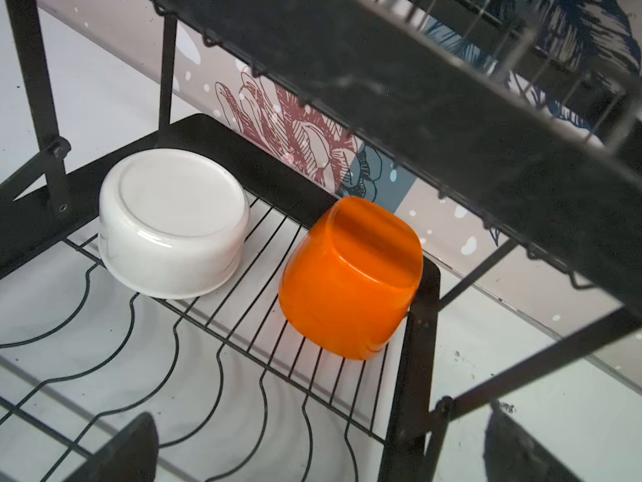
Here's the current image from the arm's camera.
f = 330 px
(1) Right or left — which way should the gripper go to line up with the white bowl located at <172, 202>?
Solution: left
(2) Would the orange bowl located at <356, 262> be too far away for the gripper fingertips to reach if they can move at most 7 cm in a straight line? (Y/N)
Solution: Y.
